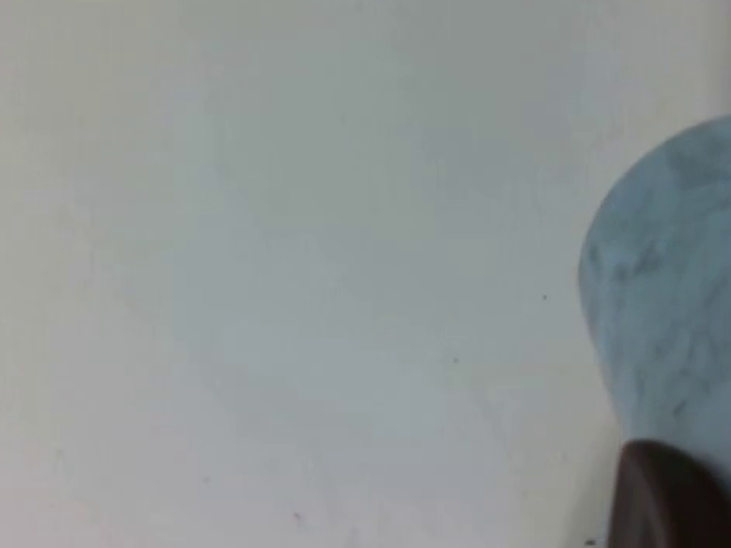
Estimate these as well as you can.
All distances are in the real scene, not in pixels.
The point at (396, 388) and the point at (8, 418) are ten centimetres apart.
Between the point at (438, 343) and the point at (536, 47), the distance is eight centimetres.
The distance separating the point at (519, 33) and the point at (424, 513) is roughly thirteen centimetres.
